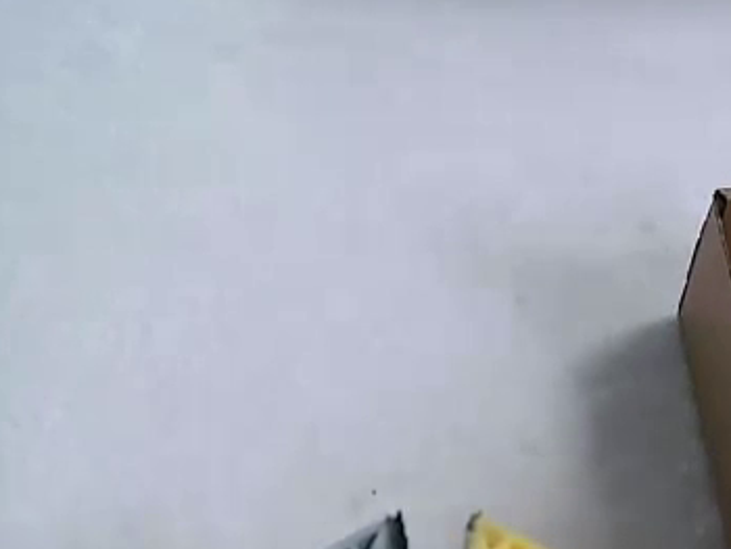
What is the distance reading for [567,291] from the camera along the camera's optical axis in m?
0.301

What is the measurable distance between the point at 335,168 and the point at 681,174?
0.409 feet

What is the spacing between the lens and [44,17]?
407mm

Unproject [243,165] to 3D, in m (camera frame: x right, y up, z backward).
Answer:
(-0.043, 0.038, -0.346)

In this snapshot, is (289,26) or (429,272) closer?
(429,272)

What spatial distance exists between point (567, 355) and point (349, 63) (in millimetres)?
160

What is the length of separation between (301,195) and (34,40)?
0.450 ft

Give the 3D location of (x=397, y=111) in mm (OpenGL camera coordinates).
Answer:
(13, 61, -363)

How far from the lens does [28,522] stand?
0.255m

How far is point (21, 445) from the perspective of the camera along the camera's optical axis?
10.69 inches

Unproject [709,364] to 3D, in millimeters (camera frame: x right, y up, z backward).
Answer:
(97, -25, -258)

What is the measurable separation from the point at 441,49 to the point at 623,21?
0.257ft

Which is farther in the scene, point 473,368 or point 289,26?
point 289,26

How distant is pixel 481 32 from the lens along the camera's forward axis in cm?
39.3

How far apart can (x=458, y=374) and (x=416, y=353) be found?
15 mm

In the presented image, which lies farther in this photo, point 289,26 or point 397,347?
point 289,26

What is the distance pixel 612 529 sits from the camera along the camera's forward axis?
0.801 feet

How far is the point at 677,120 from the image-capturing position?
1.163 feet

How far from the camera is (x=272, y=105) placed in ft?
1.204

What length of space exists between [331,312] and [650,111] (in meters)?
0.153

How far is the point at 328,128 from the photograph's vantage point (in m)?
0.358
